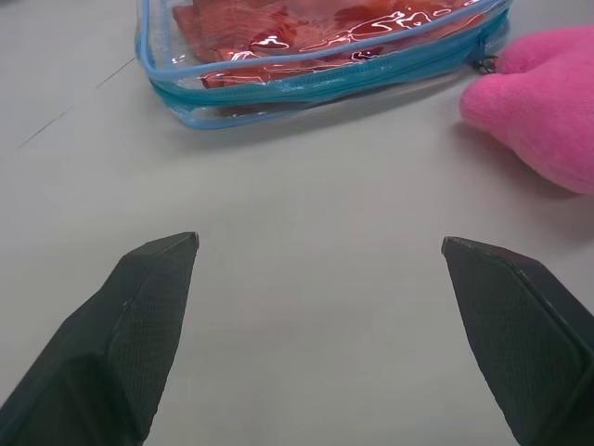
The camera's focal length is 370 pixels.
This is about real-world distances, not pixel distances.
distance the point at (469, 52) to the point at (529, 271): 7.8 in
closer to camera (the point at (542, 99) vs the point at (238, 79)): the point at (542, 99)
nearest pick (the point at (469, 52), the point at (500, 309)): the point at (500, 309)
true distance the point at (251, 44) to the point at (114, 353): 8.8 in
distance from camera to the point at (114, 353): 2.3 in
true distance the point at (542, 99) to the point at (238, 79): 6.2 in
the point at (251, 44) depth from viewpoint: 9.2 in
the point at (529, 271) range from camera: 2.8 in
